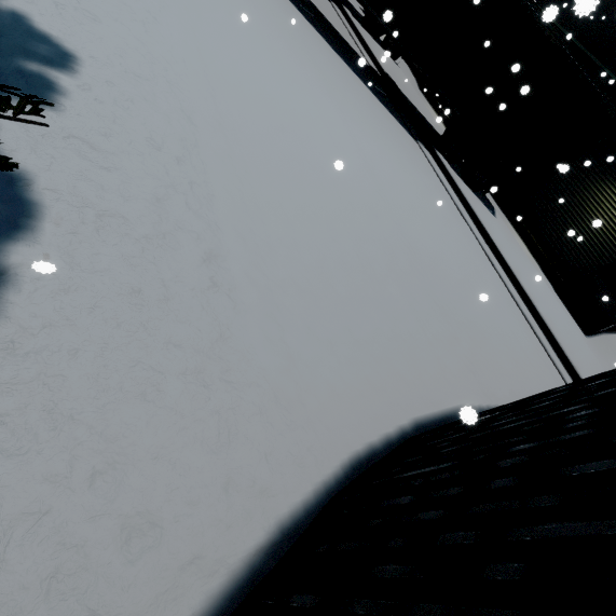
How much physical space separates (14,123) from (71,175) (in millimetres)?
582

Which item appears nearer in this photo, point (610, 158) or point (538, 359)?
point (538, 359)

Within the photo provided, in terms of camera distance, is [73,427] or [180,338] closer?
[73,427]

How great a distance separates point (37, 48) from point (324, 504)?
502 cm

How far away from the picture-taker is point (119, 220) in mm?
2930

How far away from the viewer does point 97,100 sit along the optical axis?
3.49 m

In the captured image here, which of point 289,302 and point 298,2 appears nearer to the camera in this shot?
point 289,302

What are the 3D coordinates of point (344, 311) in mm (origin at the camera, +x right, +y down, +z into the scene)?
(469, 47, 4423)

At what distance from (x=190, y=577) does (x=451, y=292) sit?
20.8 ft

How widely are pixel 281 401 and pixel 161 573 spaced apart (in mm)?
1479

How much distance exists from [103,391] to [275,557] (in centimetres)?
160

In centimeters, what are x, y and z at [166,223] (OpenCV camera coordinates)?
(-134, -79, 326)

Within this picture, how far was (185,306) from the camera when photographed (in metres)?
2.91

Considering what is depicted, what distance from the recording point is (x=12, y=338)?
2.06m

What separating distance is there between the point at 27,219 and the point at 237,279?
1.74 metres

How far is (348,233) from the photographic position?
556 centimetres

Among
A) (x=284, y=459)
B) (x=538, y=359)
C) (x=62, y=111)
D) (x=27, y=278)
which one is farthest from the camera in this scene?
(x=538, y=359)

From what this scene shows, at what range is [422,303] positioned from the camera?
5862 mm

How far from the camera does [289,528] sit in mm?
2489

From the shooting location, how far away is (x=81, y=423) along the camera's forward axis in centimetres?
205

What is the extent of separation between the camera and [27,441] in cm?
186

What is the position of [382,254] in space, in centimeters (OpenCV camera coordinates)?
(127, -91, 591)

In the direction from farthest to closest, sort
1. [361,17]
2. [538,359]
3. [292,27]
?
[361,17]
[292,27]
[538,359]
